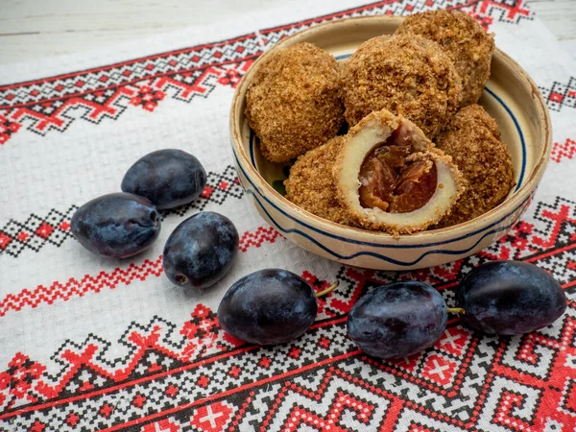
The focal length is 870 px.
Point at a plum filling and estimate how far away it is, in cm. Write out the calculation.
Pixel: (396, 177)
Edges: (395, 212), (398, 128)
Size in the image = √((398 − 395)² + (212 − 128)²) = 84 px
Real size ≈ 3.7 cm
Depth = focal length × real size / size in the image = 870 × 3.7 / 84 = 38.3 cm
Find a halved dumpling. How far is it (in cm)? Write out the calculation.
Pixel: (394, 176)
Edges: (345, 139), (446, 213)
Size in the image = √((446 − 345)² + (213 − 139)²) = 125 px
Real size ≈ 5.5 cm
Depth = focal length × real size / size in the image = 870 × 5.5 / 125 = 38.3 cm
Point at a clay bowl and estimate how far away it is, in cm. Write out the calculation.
Pixel: (415, 247)
Edges: (242, 178), (547, 155)
Size in the image = √((547 − 242)² + (178 − 155)²) = 306 px
Real size ≈ 14.2 cm
Depth = focal length × real size / size in the image = 870 × 14.2 / 306 = 40.4 cm
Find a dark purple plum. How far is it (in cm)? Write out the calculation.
Pixel: (510, 298)
Edges: (456, 297), (565, 299)
Size in the image = √((565 − 456)² + (299 − 297)²) = 109 px
Real size ≈ 4.9 cm
Depth = focal length × real size / size in the image = 870 × 4.9 / 109 = 39.1 cm
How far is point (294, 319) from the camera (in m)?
0.392
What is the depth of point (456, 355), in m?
0.405
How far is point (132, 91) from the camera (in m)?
0.534
